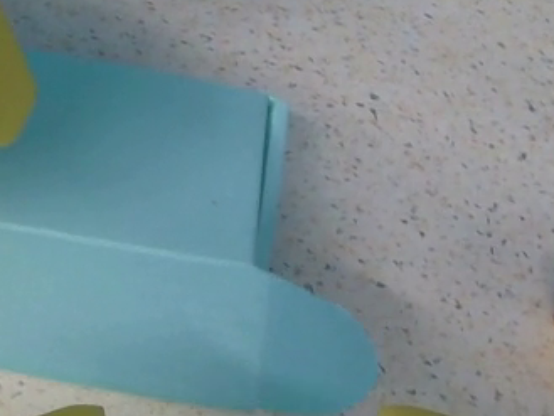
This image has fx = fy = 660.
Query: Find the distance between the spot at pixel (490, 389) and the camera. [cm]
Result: 24.4 cm
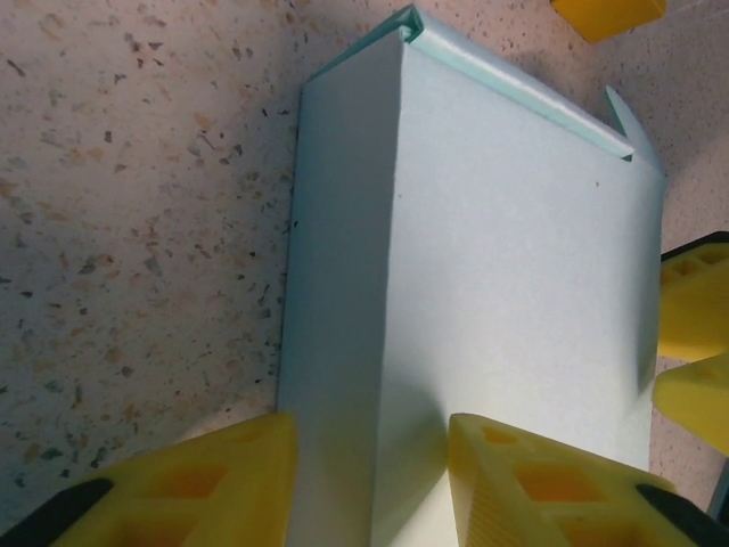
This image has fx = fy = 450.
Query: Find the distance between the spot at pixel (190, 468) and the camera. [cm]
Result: 7.0 cm
